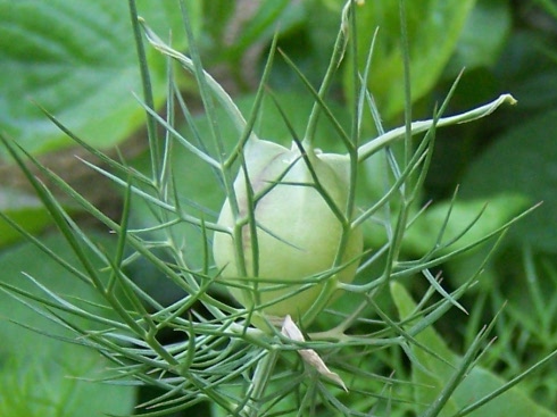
- What's the depth to the green seed pod (mm)? Roughly is fine.
- 144 millimetres
- Measure the width of the green seed pod from the image. (in mm) Roughly is fine.
- 20 millimetres
